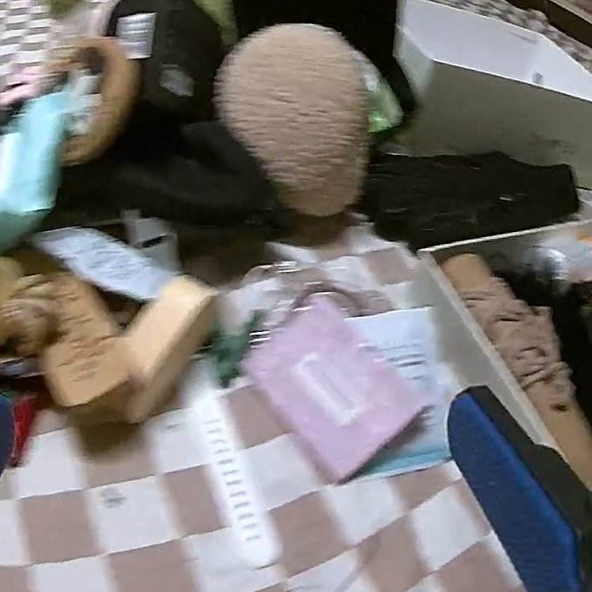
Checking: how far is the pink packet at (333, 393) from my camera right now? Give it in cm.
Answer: 27.9 centimetres
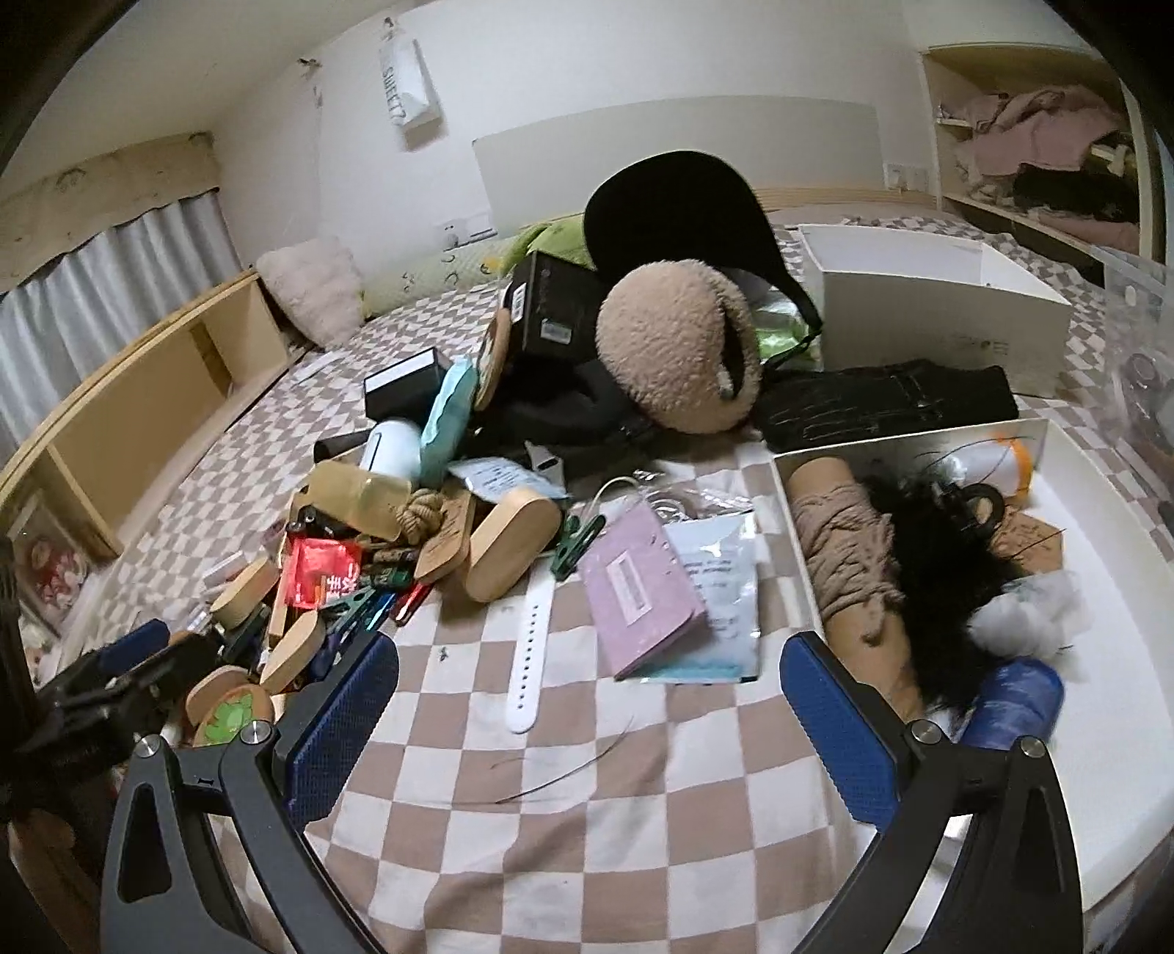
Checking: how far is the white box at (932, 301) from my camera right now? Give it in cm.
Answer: 30.3 centimetres
